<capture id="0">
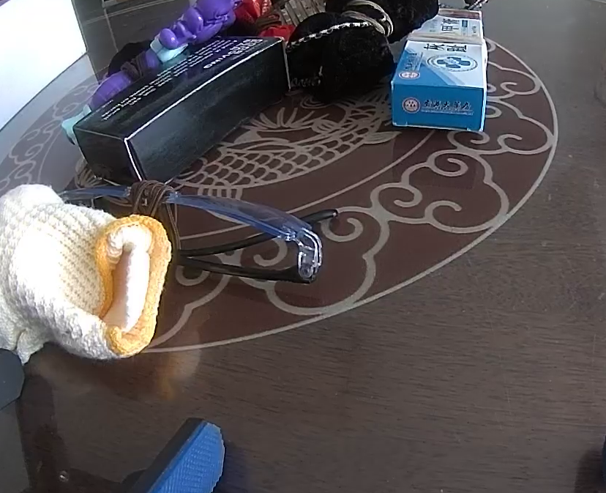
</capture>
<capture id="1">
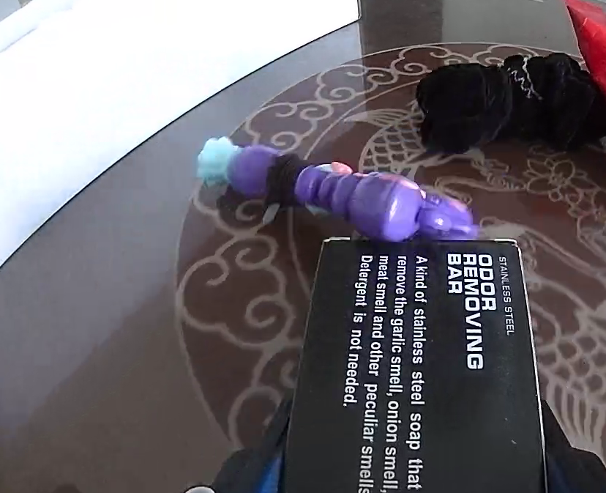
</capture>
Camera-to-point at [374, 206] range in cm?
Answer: It's 12.6 cm away.
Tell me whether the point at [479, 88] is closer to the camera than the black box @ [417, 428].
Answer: No
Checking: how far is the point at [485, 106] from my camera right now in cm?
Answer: Estimated at 17.8 cm.
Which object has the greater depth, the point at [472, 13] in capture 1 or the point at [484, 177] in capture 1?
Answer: The point at [472, 13] in capture 1, I'd say.
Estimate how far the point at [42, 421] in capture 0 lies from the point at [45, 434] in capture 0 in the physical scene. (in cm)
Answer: The distance is about 0.5 cm.
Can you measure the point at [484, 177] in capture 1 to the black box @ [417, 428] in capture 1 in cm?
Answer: About 13.2 cm, straight-line.
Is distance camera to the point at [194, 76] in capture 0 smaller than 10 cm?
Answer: No
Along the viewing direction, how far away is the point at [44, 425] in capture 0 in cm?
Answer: 12.6 cm from the camera.
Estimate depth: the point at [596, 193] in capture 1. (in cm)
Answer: I'd say 16.6 cm.
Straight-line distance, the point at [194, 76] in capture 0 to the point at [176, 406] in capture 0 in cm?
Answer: It comes to 14.2 cm.
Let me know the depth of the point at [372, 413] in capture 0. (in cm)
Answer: 11.1 cm or so.
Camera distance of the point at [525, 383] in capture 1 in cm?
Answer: The camera is 8.6 cm from the point at [525, 383] in capture 1.
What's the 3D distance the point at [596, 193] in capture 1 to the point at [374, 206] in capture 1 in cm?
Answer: Just about 11.4 cm.
